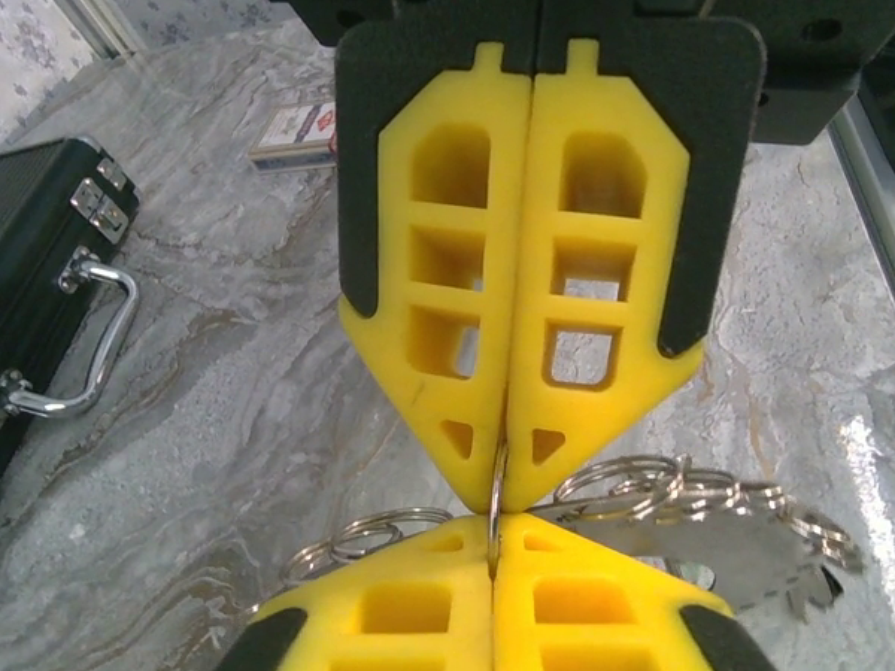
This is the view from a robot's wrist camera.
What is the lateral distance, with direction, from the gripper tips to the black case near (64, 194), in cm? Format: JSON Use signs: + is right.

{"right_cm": -27.1}

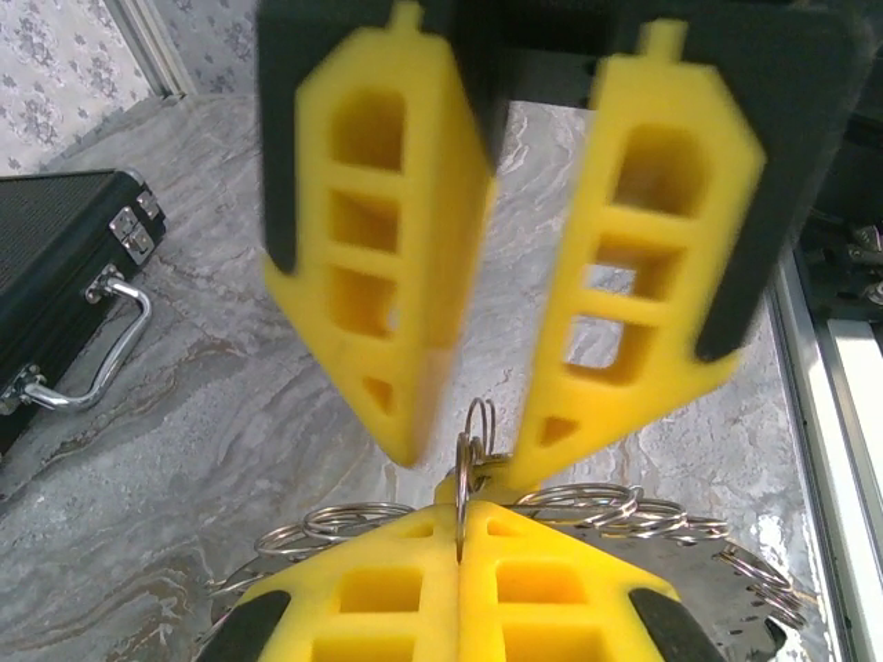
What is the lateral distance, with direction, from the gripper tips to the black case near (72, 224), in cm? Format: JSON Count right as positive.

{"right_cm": -27.3}

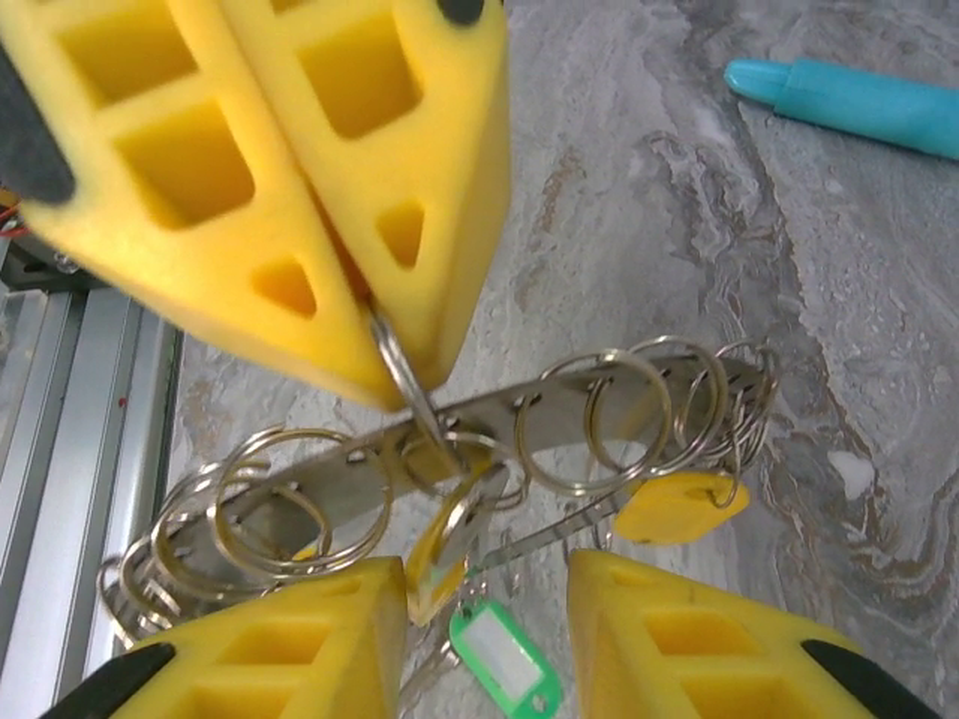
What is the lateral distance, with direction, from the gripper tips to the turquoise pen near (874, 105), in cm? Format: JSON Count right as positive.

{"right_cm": 22.8}

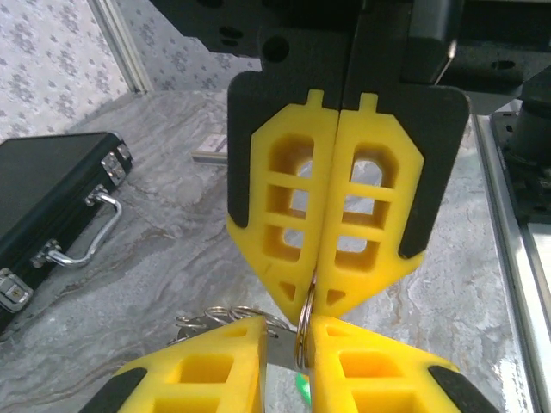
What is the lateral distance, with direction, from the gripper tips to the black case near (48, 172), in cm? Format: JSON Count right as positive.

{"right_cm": -28.8}

